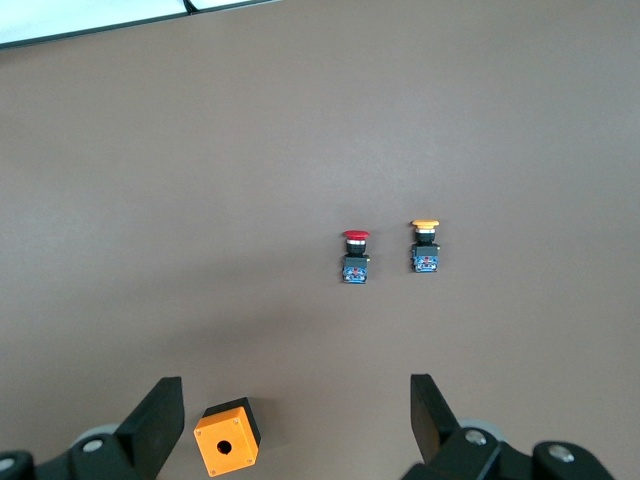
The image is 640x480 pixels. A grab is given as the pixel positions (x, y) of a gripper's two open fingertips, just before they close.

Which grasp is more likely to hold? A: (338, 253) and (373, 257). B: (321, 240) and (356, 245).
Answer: A

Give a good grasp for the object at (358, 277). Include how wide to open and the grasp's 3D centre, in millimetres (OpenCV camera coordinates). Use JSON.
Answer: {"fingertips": [[337, 254], [374, 257]], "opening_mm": 58, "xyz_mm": [52, 22, 595]}

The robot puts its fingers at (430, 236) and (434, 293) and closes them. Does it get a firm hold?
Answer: No

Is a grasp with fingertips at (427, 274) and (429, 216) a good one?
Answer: Yes

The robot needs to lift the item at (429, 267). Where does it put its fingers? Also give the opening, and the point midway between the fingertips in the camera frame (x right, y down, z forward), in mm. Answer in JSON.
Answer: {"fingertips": [[405, 246], [440, 245]], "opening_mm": 55, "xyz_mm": [154, 6, 594]}

